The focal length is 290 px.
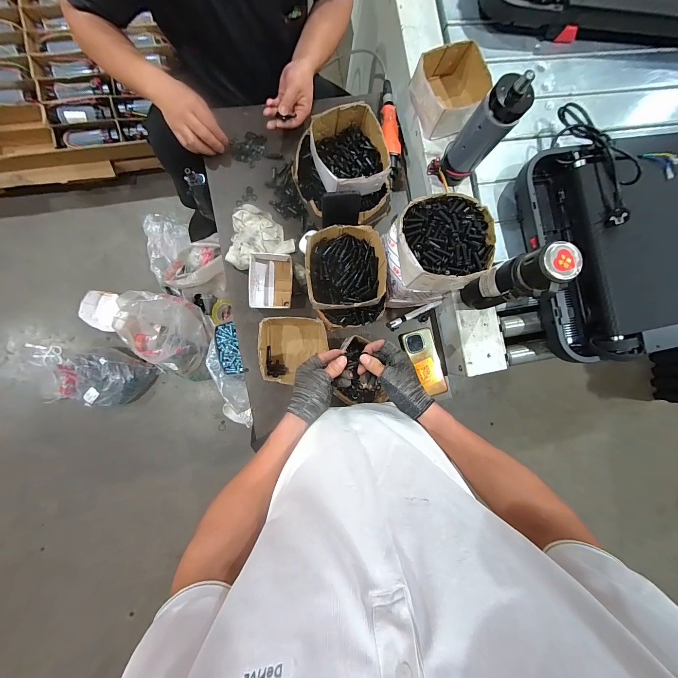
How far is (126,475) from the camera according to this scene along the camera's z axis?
1264 millimetres

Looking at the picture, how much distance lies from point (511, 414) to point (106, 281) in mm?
2082

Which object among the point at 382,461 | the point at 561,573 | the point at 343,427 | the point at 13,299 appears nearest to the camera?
the point at 561,573

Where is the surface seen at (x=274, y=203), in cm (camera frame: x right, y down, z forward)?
(-15.6, -33.0, 69.7)

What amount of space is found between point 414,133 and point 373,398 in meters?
0.652

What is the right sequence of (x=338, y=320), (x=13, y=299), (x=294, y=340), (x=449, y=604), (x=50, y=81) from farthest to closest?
(x=13, y=299) → (x=50, y=81) → (x=294, y=340) → (x=338, y=320) → (x=449, y=604)

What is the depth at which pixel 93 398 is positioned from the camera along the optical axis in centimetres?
111.6

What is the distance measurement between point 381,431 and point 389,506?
0.133 m

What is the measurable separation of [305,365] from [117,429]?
1217 mm

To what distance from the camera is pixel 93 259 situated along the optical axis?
1313 mm

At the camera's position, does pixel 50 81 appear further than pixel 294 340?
Yes

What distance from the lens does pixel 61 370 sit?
1060 millimetres

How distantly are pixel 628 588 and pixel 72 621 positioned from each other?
184.1 cm

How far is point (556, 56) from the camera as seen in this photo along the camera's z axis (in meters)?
0.718

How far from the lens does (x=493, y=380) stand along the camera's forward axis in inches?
57.29

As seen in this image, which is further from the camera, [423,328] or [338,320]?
[423,328]

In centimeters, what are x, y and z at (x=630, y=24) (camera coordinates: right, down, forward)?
(71.8, -77.7, 70.9)

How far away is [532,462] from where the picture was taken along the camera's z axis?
1443 millimetres

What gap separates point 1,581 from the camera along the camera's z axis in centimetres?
114.5

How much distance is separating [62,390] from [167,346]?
20.73 inches

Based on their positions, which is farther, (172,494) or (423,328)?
(172,494)

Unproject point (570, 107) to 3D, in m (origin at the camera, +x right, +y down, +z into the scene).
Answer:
(0.534, -0.534, 0.664)

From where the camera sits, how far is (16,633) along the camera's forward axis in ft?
3.653
